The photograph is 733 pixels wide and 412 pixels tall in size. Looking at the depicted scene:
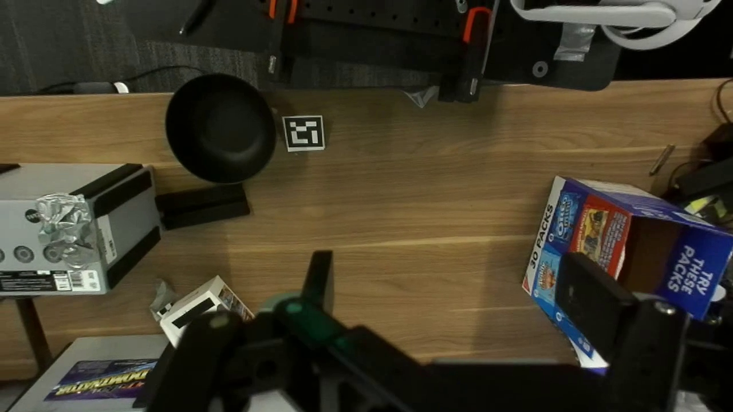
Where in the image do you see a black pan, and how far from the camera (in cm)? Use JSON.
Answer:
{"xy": [220, 129], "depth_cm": 72.0}

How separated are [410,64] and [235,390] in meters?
0.600

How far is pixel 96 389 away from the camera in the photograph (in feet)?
2.313

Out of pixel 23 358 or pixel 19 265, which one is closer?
pixel 19 265

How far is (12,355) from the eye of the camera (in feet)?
2.814

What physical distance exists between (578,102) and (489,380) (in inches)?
30.36

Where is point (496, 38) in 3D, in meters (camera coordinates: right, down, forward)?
(0.193, -0.256, 0.631)

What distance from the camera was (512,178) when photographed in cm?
78.4

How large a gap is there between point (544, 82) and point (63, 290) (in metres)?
0.782

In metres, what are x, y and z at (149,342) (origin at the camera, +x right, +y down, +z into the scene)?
(-0.432, 0.265, 0.829)

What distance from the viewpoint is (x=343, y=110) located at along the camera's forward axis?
2.379 feet

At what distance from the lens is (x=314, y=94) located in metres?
0.714

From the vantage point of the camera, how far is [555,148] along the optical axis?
0.769m

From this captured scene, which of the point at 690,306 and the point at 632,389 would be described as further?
the point at 690,306

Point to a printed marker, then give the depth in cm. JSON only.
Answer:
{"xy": [304, 134], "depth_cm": 71.8}

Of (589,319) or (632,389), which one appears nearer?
(632,389)

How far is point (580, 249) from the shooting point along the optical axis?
2.210ft

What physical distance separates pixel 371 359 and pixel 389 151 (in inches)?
26.77

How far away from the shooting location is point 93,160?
735 millimetres

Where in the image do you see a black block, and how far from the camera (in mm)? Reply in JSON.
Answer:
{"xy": [203, 206], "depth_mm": 765}
